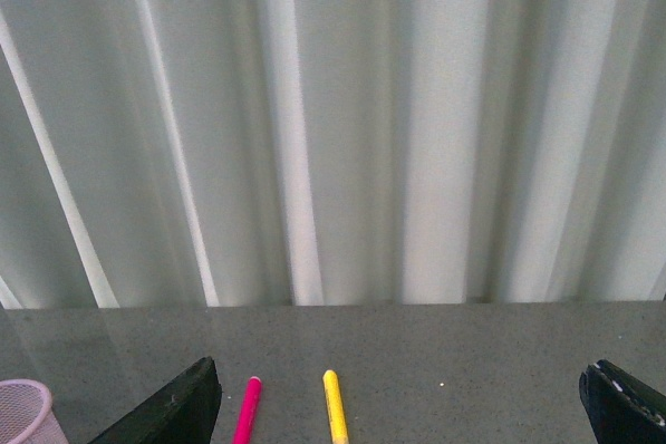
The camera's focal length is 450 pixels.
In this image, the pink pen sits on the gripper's left.
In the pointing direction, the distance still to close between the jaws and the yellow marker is 23.2 cm.
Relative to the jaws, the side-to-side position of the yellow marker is 2.8 cm to the left.
